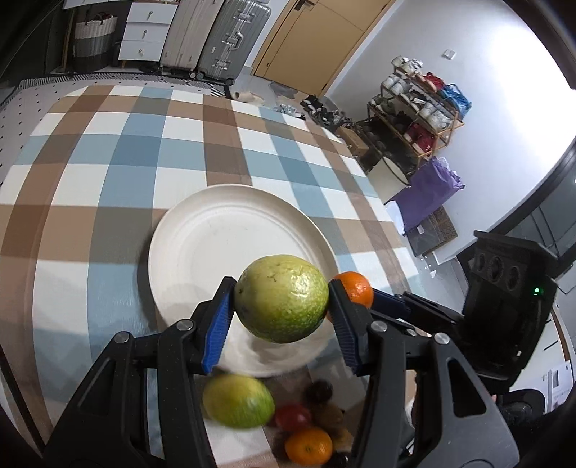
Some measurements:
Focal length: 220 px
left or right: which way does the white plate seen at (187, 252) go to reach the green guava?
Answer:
right
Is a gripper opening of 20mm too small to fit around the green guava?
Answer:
Yep
